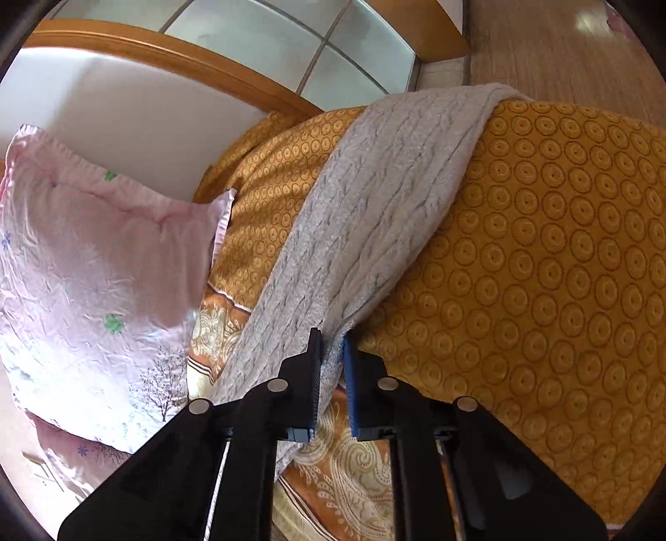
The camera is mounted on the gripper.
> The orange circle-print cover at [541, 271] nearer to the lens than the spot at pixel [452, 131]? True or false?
true
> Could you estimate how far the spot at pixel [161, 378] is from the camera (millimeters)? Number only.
244
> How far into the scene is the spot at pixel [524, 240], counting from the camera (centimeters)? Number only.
7.0
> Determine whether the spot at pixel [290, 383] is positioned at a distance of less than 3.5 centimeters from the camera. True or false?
false
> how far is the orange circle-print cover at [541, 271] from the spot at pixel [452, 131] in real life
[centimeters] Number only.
6.7
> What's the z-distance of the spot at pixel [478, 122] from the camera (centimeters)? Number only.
8.3
